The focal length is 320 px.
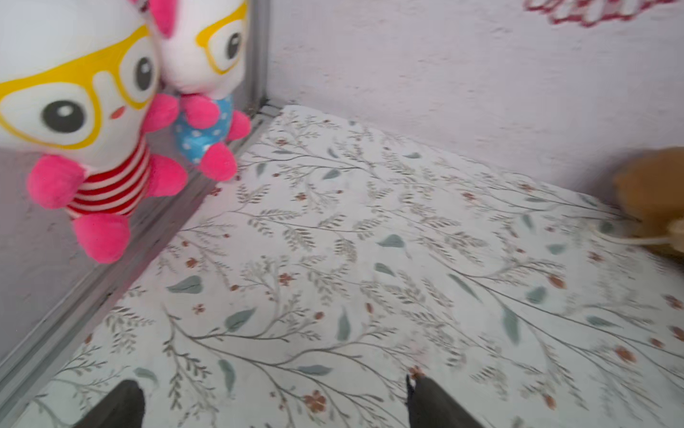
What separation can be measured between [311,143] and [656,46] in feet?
1.25

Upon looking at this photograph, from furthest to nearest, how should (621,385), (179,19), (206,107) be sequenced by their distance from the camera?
(621,385), (206,107), (179,19)

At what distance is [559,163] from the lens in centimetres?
50.4

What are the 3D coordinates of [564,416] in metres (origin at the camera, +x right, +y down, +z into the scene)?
(0.166, 0.145, 0.283)

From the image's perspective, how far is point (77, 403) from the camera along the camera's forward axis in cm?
20.5

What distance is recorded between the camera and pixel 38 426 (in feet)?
0.63

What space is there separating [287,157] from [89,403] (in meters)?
0.32

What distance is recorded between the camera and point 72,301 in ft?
0.83

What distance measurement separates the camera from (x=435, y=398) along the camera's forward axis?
0.289 ft

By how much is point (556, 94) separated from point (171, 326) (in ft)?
1.66

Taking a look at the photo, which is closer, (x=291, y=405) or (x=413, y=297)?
(x=291, y=405)

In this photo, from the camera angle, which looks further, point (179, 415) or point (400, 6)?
point (400, 6)

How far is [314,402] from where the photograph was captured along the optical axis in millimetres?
246

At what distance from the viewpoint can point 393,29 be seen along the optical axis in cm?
44.4

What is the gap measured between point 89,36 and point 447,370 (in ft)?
1.08

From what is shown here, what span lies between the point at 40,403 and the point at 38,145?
0.18 metres

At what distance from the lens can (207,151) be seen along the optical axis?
0.32 meters

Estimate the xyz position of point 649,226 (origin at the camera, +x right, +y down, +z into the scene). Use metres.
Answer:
(0.324, 0.013, 0.414)

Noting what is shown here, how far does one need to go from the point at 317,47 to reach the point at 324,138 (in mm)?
134

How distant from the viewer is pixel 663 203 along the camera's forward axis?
1.311 feet

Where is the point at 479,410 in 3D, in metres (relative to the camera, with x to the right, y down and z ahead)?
(0.102, 0.141, 0.271)

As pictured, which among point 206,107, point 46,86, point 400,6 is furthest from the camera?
point 400,6
